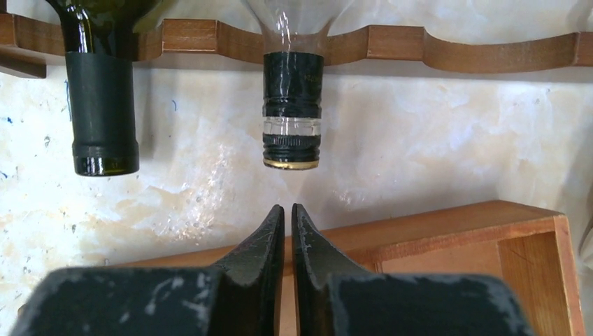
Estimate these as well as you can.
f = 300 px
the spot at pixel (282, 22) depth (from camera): 0.13 m
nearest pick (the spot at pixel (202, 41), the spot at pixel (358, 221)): the spot at pixel (202, 41)
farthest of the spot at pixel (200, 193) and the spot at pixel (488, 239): the spot at pixel (200, 193)
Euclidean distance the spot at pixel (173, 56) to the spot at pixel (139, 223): 0.10 m
